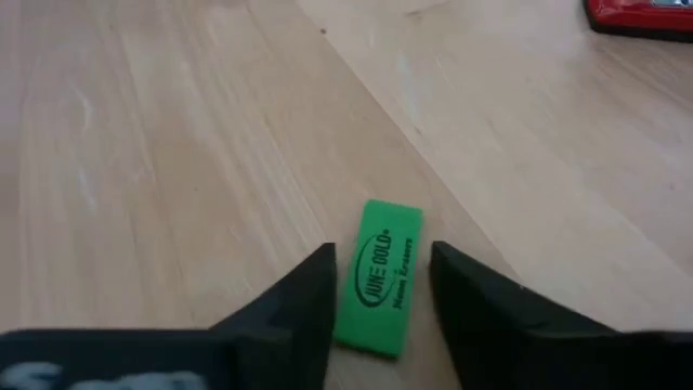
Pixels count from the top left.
Grasp planning: width of the small green eraser seen at (381, 272)? Round it.
Approximately 2cm.

What would a ruler say the small green eraser seen at (381, 272) is, lengthwise? Round it.
I'd say 4cm.

Along the viewing direction, how far away is the small green eraser seen at (381, 272)? Round it.
Roughly 10cm.

